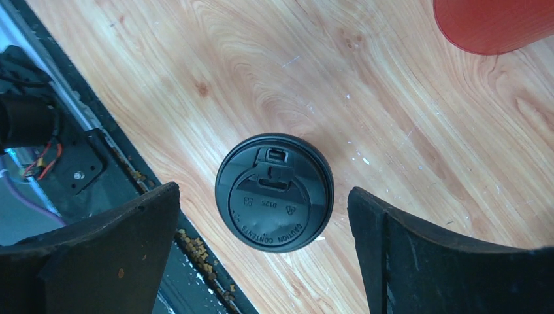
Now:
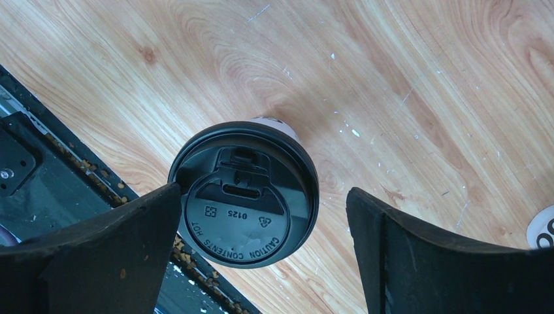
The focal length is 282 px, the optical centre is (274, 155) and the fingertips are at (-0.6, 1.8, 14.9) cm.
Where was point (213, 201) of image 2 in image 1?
[251, 192]
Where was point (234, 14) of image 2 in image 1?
[271, 61]
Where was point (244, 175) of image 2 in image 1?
[275, 171]
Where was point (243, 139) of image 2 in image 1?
[275, 143]
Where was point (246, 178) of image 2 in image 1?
[276, 173]
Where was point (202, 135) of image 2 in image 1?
[245, 142]
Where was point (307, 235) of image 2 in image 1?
[323, 228]
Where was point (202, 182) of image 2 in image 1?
[243, 176]
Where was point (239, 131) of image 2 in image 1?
[272, 138]
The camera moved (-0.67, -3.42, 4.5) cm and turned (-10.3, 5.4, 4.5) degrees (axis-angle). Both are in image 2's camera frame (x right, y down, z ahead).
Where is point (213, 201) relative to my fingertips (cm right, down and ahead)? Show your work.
In image 1: (251, 192)
Lens distortion: small
With the camera's turn undone = (251, 192) rotated by (10.3, -5.4, -4.5) degrees = (225, 144)
Parallax in y = 144 - 201 = -57 px
Pixels from centre = 144 - 155 = -11 px
Depth = (focal length × move down - pixels from centre × move ahead) / parallax = (282 × (-3.42) - (-11) × 4.5) / (-57) = (-964.44 - (-49.5)) / (-57) = -914.94 / (-57) = 16.1 cm
Right of the camera = (x - centre x) × depth / focal length = (213 - 274) × 16.1 / 282 = -3.5 cm
Down from the camera = (y - centre y) × depth / focal length = (201 - 155) × 16.1 / 282 = 2.6 cm
From the fingertips = (right, down, depth) - fingertips = (-3.5, 2.6, 16.1) - (-0.6, 1.8, 14.9) = (-2.9, 0.8, 1.2) cm
Is that point where the fingertips would close? maybe
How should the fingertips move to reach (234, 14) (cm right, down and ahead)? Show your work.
In image 1: (271, 61)
Lens distortion: small, but the point shifts too little to triangulate reliably
Depth by eye ≈ 23.3 cm
Right of the camera ≈ -3.3 cm
Down from the camera ≈ -11.8 cm
From the fingertips = (right, down, depth) - fingertips = (-3.3, -11.8, 23.3) - (-0.6, 1.8, 14.9) = (-2.7, -13.6, 8.4) cm
Is that point where the fingertips would close? no
